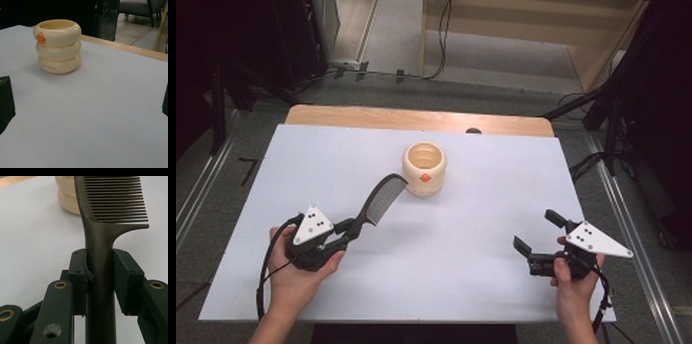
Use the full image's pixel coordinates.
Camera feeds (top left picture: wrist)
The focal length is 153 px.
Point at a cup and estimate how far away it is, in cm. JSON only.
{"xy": [58, 45], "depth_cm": 30.2}
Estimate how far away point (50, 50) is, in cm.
31.0
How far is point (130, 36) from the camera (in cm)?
260.0
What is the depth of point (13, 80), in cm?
33.1
